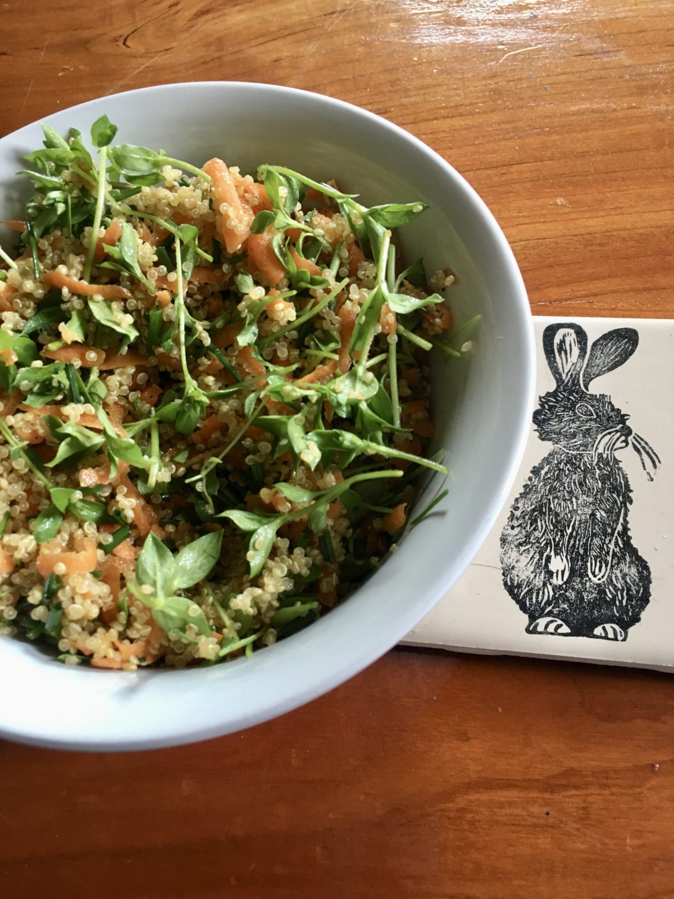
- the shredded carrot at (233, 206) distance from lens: 11.1 in.
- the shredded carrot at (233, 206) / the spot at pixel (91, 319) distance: 2.2 in.
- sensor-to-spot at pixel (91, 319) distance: 11.2 in.
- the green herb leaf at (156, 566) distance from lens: 10.3 in.
